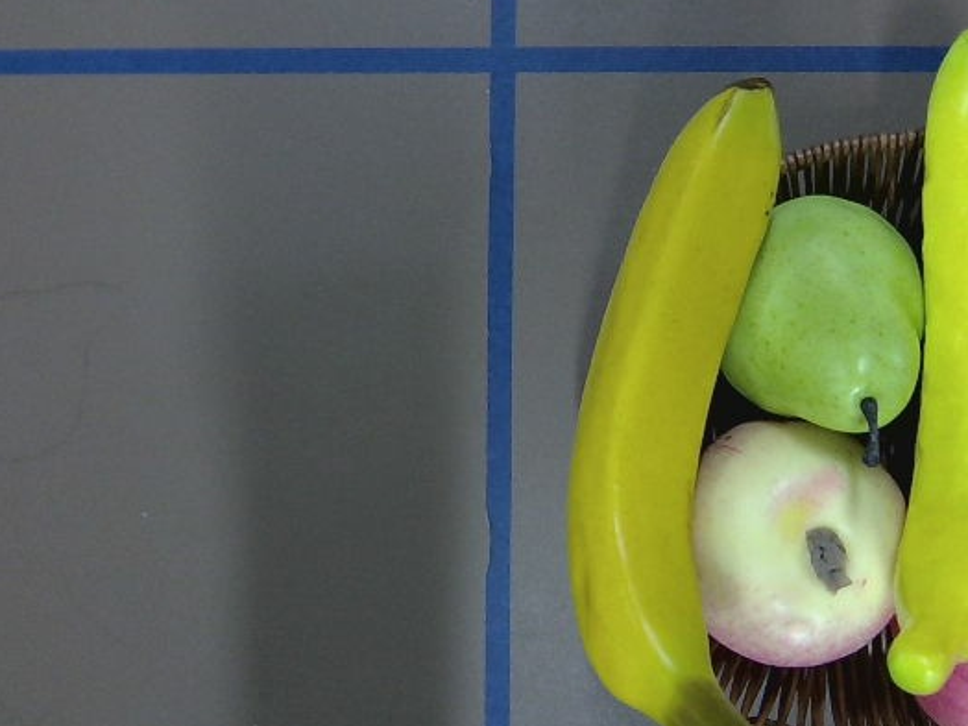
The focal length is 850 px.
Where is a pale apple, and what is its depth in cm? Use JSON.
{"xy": [798, 523], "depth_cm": 26.7}
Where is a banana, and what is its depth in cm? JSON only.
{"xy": [697, 237], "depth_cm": 26.0}
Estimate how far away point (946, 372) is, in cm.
26.8
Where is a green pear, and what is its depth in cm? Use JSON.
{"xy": [824, 344], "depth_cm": 25.8}
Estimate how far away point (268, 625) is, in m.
0.351
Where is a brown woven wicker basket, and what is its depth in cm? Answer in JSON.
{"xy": [835, 713], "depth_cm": 31.5}
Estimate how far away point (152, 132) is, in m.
0.346
